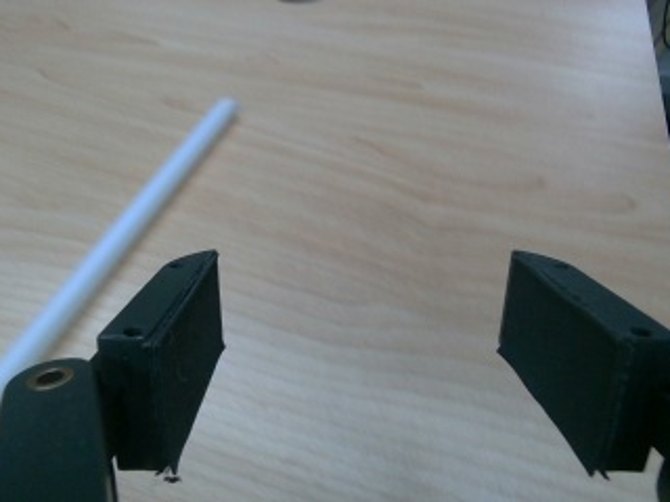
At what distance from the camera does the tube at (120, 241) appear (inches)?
Relative to the camera, the tube at (120, 241) sits at a depth of 8 in.

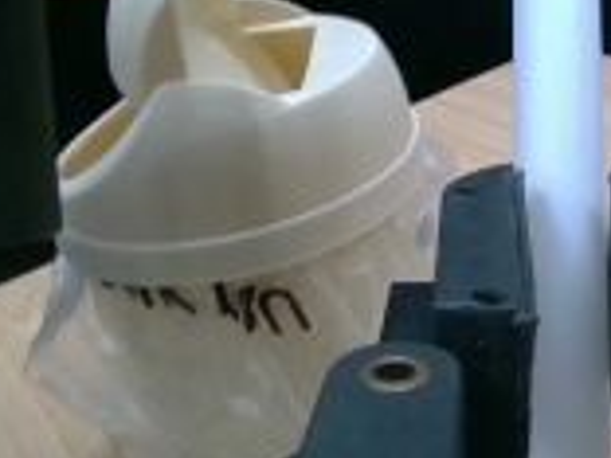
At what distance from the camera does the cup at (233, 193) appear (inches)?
Relative to the camera, the cup at (233, 193) sits at a depth of 11 in.

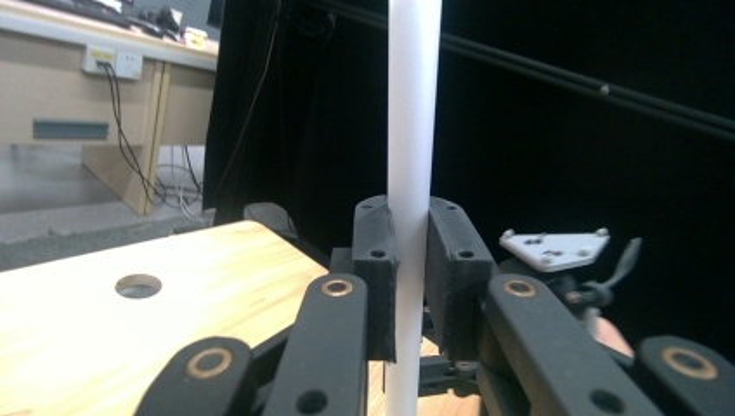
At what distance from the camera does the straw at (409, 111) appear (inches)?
Relative to the camera, the straw at (409, 111) sits at a depth of 4 in.

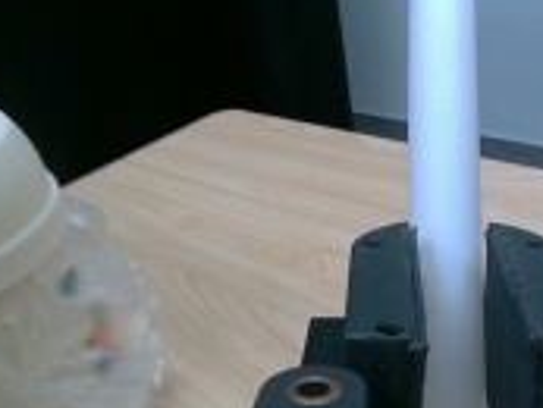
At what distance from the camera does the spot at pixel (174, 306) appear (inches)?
Relative to the camera, the spot at pixel (174, 306) sits at a depth of 18 in.

